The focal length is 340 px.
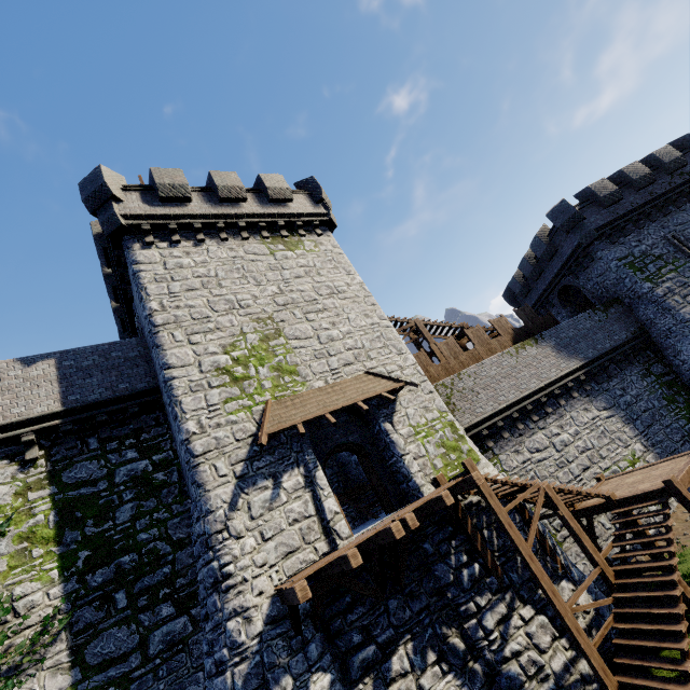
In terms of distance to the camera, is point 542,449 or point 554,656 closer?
point 554,656

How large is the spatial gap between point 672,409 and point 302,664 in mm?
22035

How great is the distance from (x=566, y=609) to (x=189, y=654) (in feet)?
34.3

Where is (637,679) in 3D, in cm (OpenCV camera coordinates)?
(696, 796, 820)

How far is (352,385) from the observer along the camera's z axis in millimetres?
13070

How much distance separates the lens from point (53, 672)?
347 inches

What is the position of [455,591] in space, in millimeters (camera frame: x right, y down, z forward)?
(3288, 7330, 10266)

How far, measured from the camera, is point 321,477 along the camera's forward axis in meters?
10.8

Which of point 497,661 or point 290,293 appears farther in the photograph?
point 290,293

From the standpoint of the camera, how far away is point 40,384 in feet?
39.7

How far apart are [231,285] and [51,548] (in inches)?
402

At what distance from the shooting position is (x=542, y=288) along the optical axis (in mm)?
27219

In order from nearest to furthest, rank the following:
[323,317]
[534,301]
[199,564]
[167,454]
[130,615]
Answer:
1. [199,564]
2. [130,615]
3. [167,454]
4. [323,317]
5. [534,301]

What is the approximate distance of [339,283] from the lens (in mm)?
16641

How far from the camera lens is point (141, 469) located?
12047 mm

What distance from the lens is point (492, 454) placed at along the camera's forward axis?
54.0 feet

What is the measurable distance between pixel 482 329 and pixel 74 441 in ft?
64.6

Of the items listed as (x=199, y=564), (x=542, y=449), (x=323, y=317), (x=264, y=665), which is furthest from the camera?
(x=542, y=449)

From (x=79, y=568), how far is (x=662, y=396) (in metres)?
27.2

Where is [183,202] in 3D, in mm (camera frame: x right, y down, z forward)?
(-7271, -6444, 15562)

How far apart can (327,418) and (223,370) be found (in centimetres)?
400

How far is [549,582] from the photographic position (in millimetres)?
9383

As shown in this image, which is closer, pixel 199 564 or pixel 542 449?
pixel 199 564
